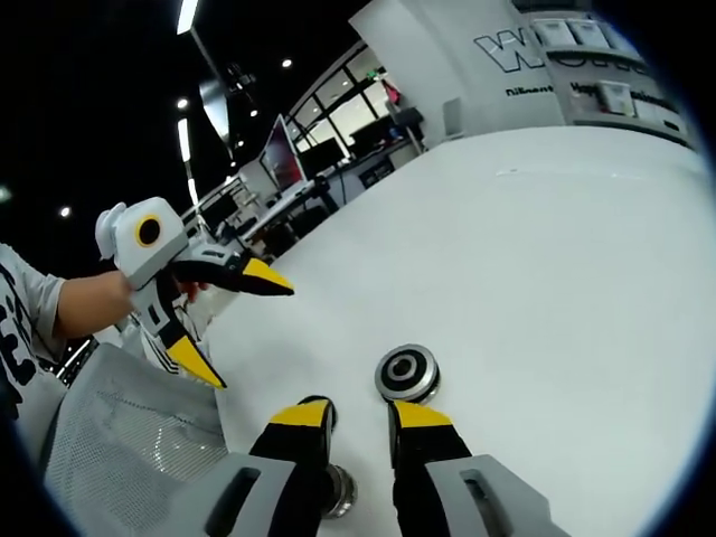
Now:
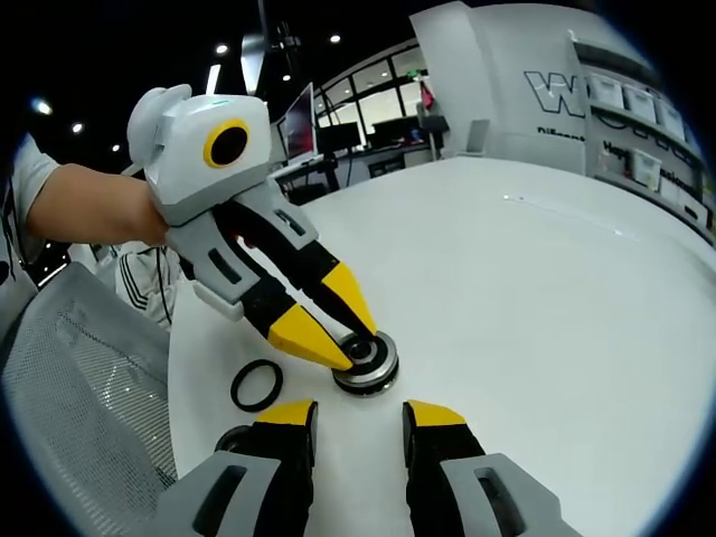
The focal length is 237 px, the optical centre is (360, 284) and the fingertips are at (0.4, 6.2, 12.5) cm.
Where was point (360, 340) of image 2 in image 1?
[399, 357]
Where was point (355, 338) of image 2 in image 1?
[394, 356]
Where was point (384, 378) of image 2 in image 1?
[427, 386]
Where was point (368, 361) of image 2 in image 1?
[411, 376]
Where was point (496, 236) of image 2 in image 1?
[497, 218]
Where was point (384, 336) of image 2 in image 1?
[416, 347]
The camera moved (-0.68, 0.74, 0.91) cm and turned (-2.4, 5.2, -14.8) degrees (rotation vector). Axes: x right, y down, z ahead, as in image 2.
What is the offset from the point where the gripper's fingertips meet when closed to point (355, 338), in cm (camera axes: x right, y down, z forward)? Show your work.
Match in image 1: (394, 356)
Lens distortion: too large to triangulate
Depth ≈ 14.9 cm
Right of the camera = (x - centre x) * depth / focal length = (355 - 360) * 14.9 / 237 = -0.3 cm
Down from the camera = (y - centre y) * depth / focal length = (338 - 284) * 14.9 / 237 = 3.4 cm
Offset = (right, down, depth) - fingertips = (-0.3, 3.4, 14.9) - (0.4, 6.2, 12.5) = (-0.7, -2.8, 2.4) cm
Between the fingers? no
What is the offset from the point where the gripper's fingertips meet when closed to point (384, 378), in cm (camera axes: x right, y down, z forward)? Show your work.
Match in image 1: (427, 386)
Lens distortion: small
Without the rotation = (427, 386) rotated by (2.4, -5.2, 14.8) degrees = (378, 383)
Shift in x = 378 - 384 = -6 px, too small to triangulate
Depth ≈ 13.0 cm
Right of the camera ≈ 1.4 cm
Down from the camera ≈ 5.5 cm
Offset = (right, down, depth) - fingertips = (1.4, 5.5, 13.0) - (0.4, 6.2, 12.5) = (1.0, -0.7, 0.5) cm
Between the fingers? yes
